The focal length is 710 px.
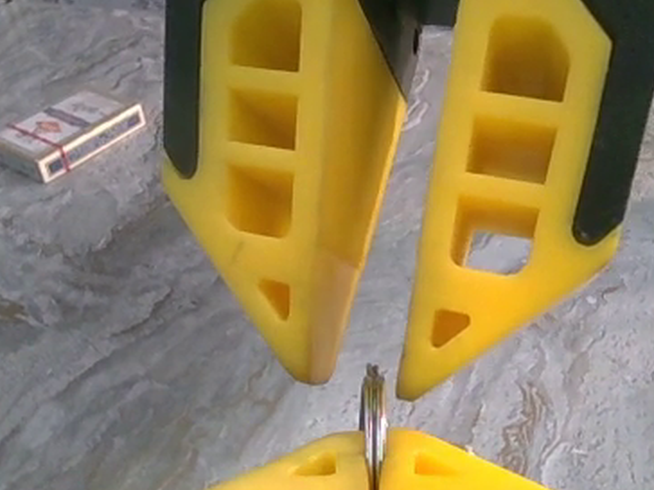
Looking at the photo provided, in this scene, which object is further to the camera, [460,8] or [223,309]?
[223,309]

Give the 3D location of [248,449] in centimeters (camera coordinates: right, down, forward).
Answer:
(-3.2, 8.6, 30.2)

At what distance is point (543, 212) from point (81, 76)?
1.840 feet

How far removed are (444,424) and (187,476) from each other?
0.11 metres

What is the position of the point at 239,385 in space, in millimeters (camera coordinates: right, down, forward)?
(-39, 64, 328)

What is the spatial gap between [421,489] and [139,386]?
276mm

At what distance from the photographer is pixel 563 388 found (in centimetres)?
31.4

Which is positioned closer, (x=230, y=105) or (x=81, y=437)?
(x=230, y=105)

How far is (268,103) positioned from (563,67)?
0.04 m

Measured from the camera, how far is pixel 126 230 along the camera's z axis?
1.379ft

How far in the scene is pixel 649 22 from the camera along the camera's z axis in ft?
0.27

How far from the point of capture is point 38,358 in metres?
0.35

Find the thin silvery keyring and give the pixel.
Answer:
[372,428]

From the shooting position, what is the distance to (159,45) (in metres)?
0.62

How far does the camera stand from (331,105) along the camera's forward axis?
9.9 centimetres

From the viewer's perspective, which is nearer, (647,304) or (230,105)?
(230,105)

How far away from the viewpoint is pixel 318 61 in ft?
0.32

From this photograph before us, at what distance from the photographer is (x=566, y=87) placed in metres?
0.09
